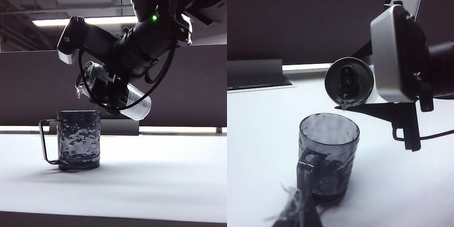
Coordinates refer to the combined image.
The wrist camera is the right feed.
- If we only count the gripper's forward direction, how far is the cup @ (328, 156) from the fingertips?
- 12.5 cm
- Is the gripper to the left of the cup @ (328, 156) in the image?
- Yes
